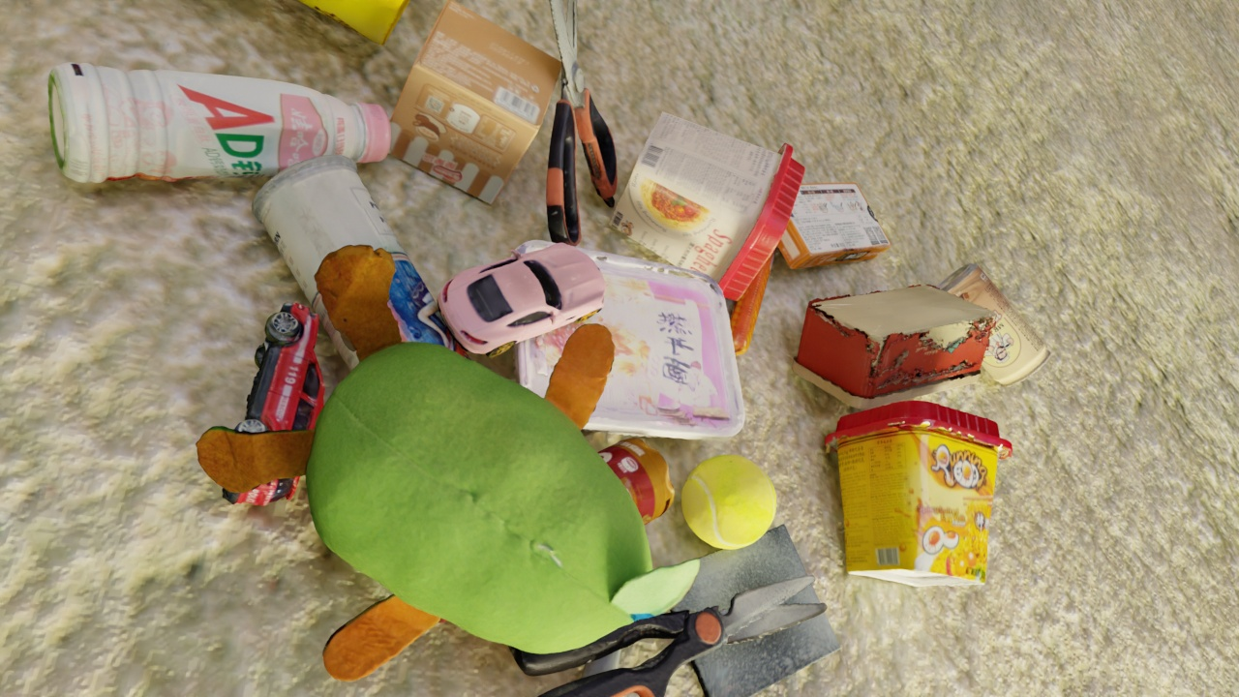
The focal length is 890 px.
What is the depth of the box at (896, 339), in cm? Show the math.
Edge pixels: (794, 358), (993, 331)
Actual size ≈ 17.0 cm
Size in the image = √((993 - 794)² + (358 - 331)²) = 201 px
Distance = focal length × actual size / size in the image = 890 × 17.0 / 201 = 75.3 cm
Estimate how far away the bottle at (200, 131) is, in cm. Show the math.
Edge pixels: (49, 122), (389, 122)
Actual size ≈ 21.7 cm
Size in the image = 389 - 49 = 340 px
Distance = focal length × actual size / size in the image = 890 × 21.7 / 340 = 56.8 cm
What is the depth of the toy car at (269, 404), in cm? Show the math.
Edge pixels: (304, 305), (253, 505)
Actual size ≈ 11.8 cm
Size in the image = √((304 - 253)² + (505 - 305)²) = 206 px
Distance = focal length × actual size / size in the image = 890 × 11.8 / 206 = 51.0 cm
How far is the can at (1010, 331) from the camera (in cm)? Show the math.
Edge pixels: (949, 276), (1027, 376)
Actual size ≈ 12.4 cm
Size in the image = √((1027 - 949)² + (376 - 276)²) = 127 px
Distance = focal length × actual size / size in the image = 890 × 12.4 / 127 = 86.9 cm
